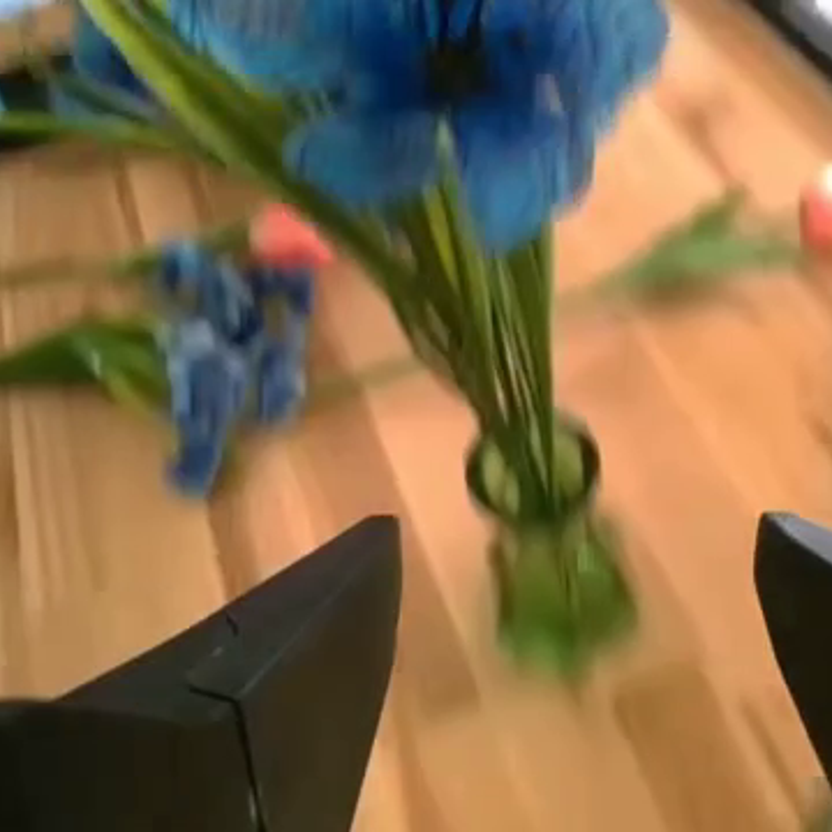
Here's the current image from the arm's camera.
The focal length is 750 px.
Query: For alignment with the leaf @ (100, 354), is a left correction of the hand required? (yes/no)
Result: Yes.
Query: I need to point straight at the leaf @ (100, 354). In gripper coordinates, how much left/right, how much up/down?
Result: Aligning the claw with the leaf @ (100, 354) in the end effector's frame takes 217 millimeters left and 44 millimeters down.
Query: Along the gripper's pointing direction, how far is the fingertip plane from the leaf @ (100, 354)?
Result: Moving straight along its axis, the tool tip reaches the level of the leaf @ (100, 354) after 257 millimeters.
